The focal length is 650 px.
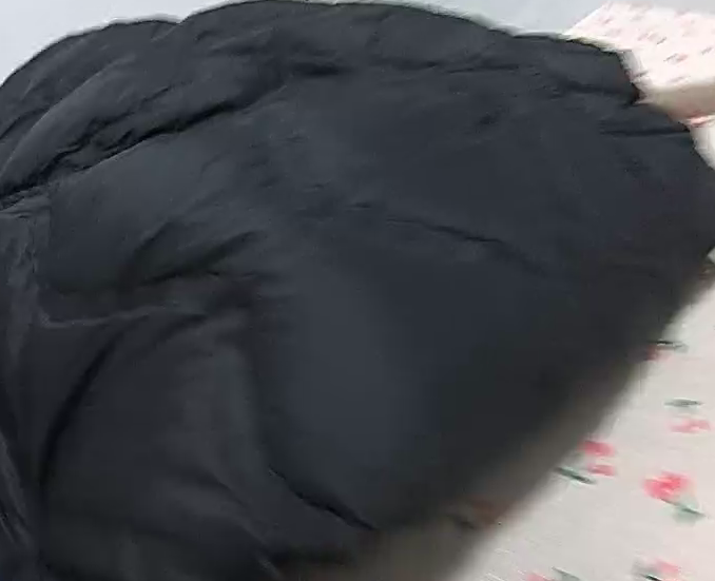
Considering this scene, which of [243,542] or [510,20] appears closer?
[243,542]

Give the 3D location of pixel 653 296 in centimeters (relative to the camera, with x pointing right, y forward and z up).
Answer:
(8.4, 16.8, 0.2)

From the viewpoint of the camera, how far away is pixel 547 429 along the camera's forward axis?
0.161 m

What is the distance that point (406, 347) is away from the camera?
0.403 ft

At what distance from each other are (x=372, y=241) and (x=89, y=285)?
0.059 m

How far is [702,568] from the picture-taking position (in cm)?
11.9

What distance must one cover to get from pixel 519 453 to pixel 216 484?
86 millimetres

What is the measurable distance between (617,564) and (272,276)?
3.83 inches

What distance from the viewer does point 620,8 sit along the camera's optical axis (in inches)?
14.97

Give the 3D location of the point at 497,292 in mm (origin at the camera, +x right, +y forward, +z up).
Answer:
(30, 137, 0)

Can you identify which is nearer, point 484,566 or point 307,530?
point 307,530

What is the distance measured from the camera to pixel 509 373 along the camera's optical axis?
0.134m

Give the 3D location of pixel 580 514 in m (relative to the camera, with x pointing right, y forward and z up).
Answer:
(0.055, 0.139, -0.049)

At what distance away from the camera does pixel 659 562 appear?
0.124 meters

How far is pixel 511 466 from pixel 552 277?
4.8 centimetres

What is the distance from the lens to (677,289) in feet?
0.594

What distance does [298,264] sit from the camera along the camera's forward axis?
0.412 ft

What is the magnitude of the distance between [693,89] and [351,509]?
24.3cm

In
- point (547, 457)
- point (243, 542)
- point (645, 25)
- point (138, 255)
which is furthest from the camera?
point (645, 25)

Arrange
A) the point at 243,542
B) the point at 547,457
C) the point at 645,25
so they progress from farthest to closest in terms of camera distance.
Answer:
the point at 645,25
the point at 547,457
the point at 243,542

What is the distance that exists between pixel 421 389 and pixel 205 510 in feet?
0.151

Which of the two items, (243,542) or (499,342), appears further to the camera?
(499,342)

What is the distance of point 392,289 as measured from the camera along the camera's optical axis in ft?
0.421
